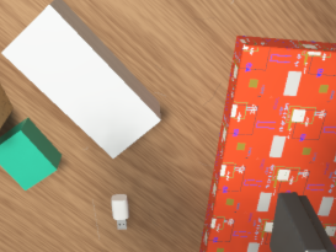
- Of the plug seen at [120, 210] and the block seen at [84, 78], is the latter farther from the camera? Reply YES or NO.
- NO
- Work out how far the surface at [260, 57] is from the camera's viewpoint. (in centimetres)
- 33.4 cm
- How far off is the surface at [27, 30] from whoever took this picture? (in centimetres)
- 31.1 cm
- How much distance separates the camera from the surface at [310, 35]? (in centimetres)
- 35.9 cm
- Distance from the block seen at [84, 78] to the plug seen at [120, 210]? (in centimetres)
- 13.3 cm
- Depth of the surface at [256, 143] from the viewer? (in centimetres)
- 36.2 cm
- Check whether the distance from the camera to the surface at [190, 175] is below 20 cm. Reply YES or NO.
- NO
